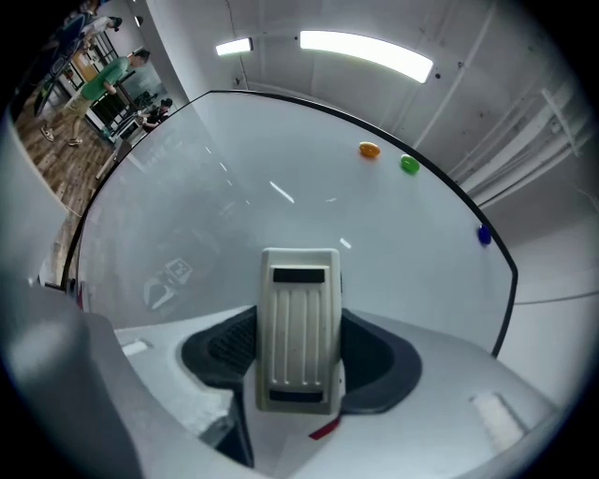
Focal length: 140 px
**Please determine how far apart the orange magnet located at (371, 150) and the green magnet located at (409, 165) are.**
2.3 in.

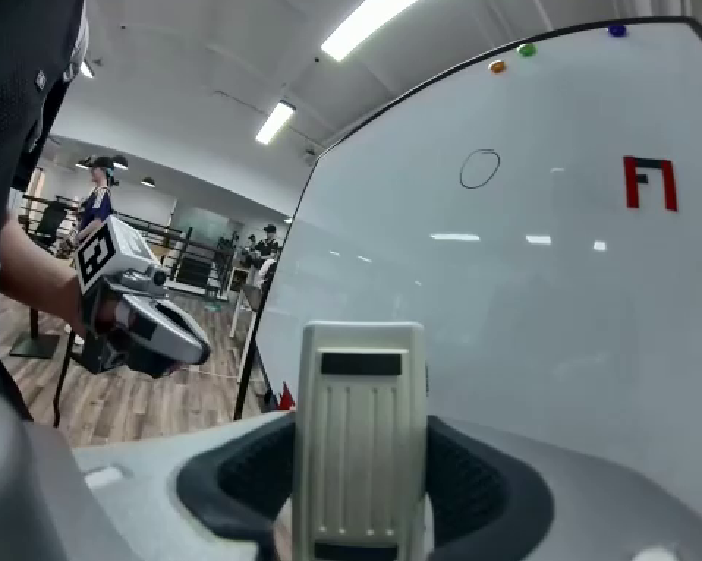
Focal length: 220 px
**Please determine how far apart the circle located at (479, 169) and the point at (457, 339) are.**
8.4 in.

